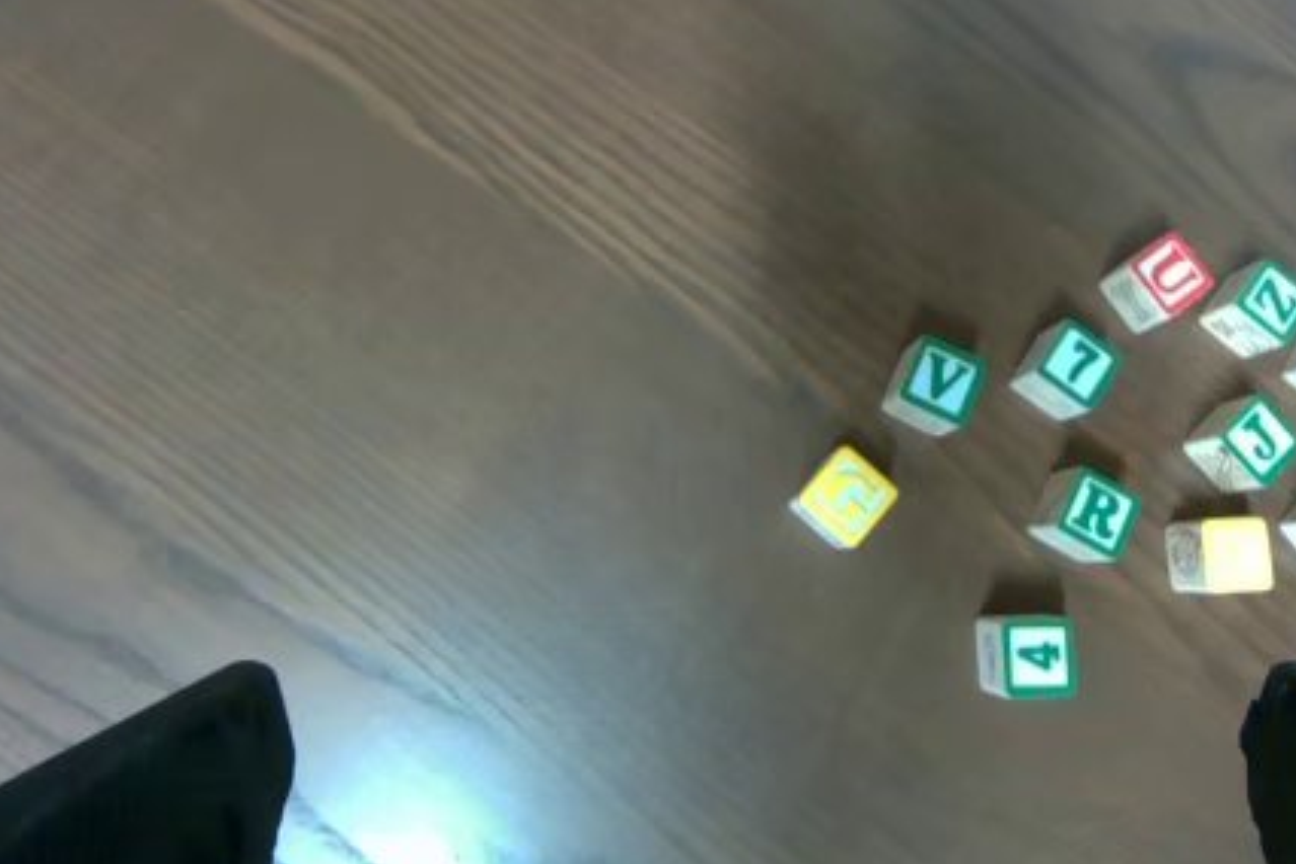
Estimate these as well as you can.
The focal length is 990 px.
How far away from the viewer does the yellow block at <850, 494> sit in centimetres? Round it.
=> 40
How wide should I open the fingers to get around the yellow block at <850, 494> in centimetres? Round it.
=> 3
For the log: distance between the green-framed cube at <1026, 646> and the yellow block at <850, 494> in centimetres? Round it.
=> 9
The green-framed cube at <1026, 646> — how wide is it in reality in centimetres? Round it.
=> 4
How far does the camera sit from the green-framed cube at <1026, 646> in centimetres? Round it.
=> 39
